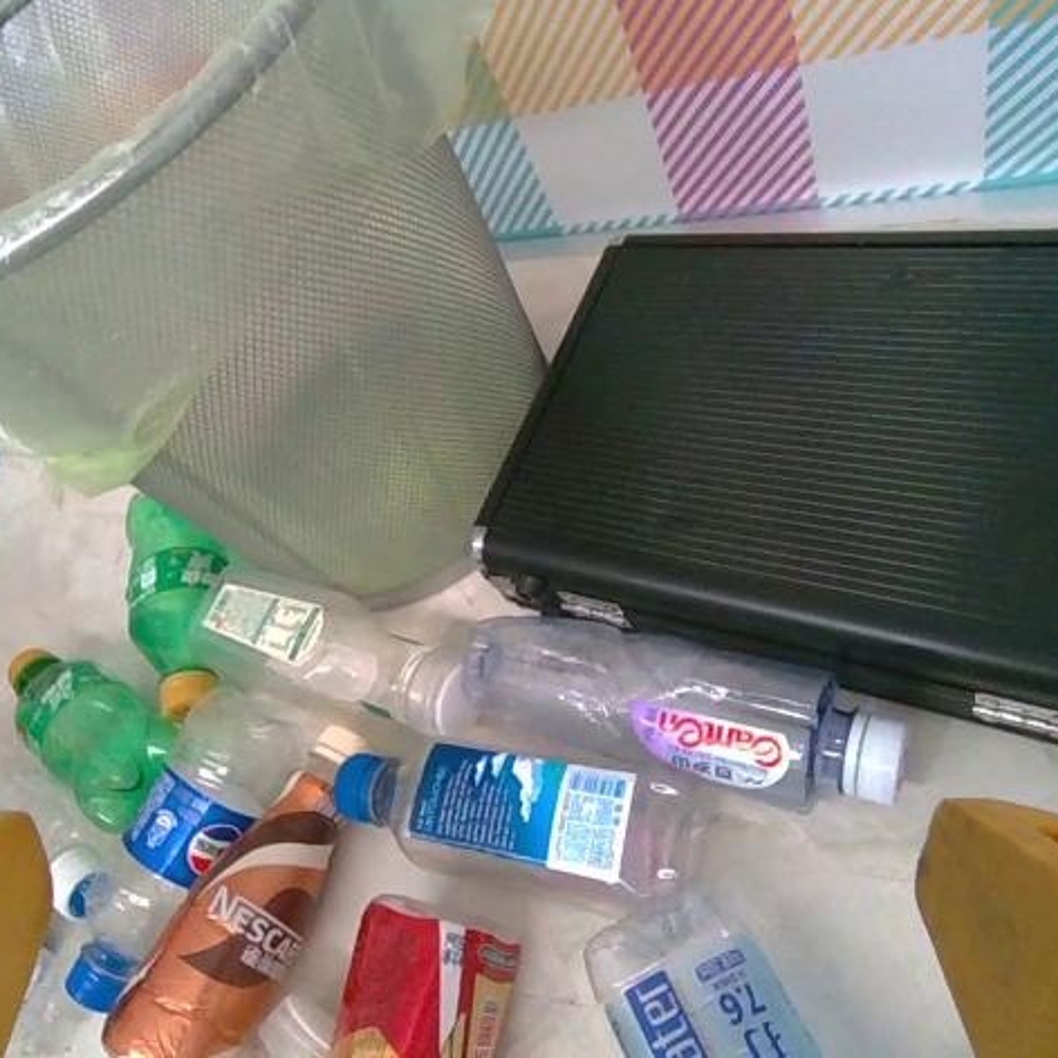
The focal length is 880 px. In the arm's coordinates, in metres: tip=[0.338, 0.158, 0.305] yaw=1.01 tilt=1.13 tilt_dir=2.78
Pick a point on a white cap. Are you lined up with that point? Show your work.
White cap: at (873, 767)
Spot straight below the gripper: (779, 1051)
Error right in the picture ≈ 0.047 m
Error up in the picture ≈ 0.086 m
Picture right, in the arm's axes = (cos(yaw), sin(yaw)) = (cos(1.01), sin(1.01)) = (0.532, 0.847)
Picture up, in the arm's axes = (-sin(yaw), cos(yaw)) = (-0.847, 0.532)
Move = error right · picture right + error up · picture up = 0.047 · (0.532, 0.847) + 0.086 · (-0.847, 0.532) = (-0.048, 0.086) m
Goal = tip + move = (0.338, 0.158) + (-0.048, 0.086) = (0.290, 0.244) m
Distance to move = √((-0.048)² + 0.086²) = 0.098 m
Lined up (within 0.02 m)? 0.098 ≥ 0.02, so no
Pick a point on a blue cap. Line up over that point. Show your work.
Blue cap: at (366, 778)
Spot straight below the gripper: (779, 1051)
Error right in the picture ≈ -0.160 m
Error up in the picture ≈ 0.114 m
Picture right, in the arm's axes = (cos(yaw), sin(yaw)) = (cos(1.01), sin(1.01)) = (0.532, 0.847)
Picture up, in the arm's axes = (-sin(yaw), cos(yaw)) = (-0.847, 0.532)
Move = error right · picture right + error up · picture up = -0.160 · (0.532, 0.847) + 0.114 · (-0.847, 0.532) = (-0.182, -0.075) m
Goal = tip + move = (0.338, 0.158) + (-0.182, -0.075) = (0.156, 0.083) m
Distance to move = √((-0.182)² + (-0.075)²) = 0.197 m
Lined up to begin with (within 0.02 m)? 0.197 ≥ 0.02, so no
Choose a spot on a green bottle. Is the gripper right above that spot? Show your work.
Green bottle: at (86, 722)
Spot straight below the gripper: (779, 1051)
Error right in the picture ≈ -0.330 m
Error up in the picture ≈ 0.166 m
Picture right, in the arm's axes = (cos(yaw), sin(yaw)) = (cos(1.01), sin(1.01)) = (0.532, 0.847)
Picture up, in the arm's axes = (-sin(yaw), cos(yaw)) = (-0.847, 0.532)
Move = error right · picture right + error up · picture up = -0.330 · (0.532, 0.847) + 0.166 · (-0.847, 0.532) = (-0.316, -0.191) m
Goal = tip + move = (0.338, 0.158) + (-0.316, -0.191) = (0.022, -0.033) m
Distance to move = √((-0.316)² + (-0.191)²) = 0.369 m
Lined up (within 0.02 m)? 0.369 ≥ 0.02, so no
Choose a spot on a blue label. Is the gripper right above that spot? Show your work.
Blue label: at (180, 832)
Spot straight below the gripper: (779, 1051)
Error right in the picture ≈ -0.255 m
Error up in the picture ≈ 0.099 m
Picture right, in the arm's axes = (cos(yaw), sin(yaw)) = (cos(1.01), sin(1.01)) = (0.532, 0.847)
Picture up, in the arm's axes = (-sin(yaw), cos(yaw)) = (-0.847, 0.532)
Move = error right · picture right + error up · picture up = -0.255 · (0.532, 0.847) + 0.099 · (-0.847, 0.532) = (-0.220, -0.163) m
Goal = tip + move = (0.338, 0.158) + (-0.220, -0.163) = (0.118, -0.005) m
Distance to move = √((-0.220)² + (-0.163)²) = 0.274 m
Lined up (within 0.02 m)? 0.274 ≥ 0.02, so no
